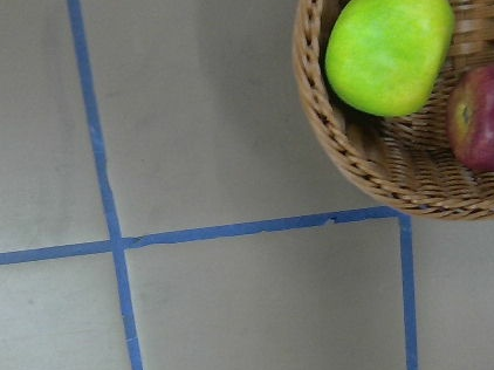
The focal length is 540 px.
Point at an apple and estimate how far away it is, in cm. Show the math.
Pixel: (389, 41)
Edge pixels: (333, 24), (440, 67)
Apparent size = √((440 - 333)² + (67 - 24)²) = 115 px
True size ≈ 7.1 cm
Distance from the camera = focal length × true size / apparent size = 540 × 7.1 / 115 = 33.3 cm
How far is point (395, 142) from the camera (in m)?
0.419
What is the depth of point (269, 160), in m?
0.433
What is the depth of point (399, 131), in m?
0.420
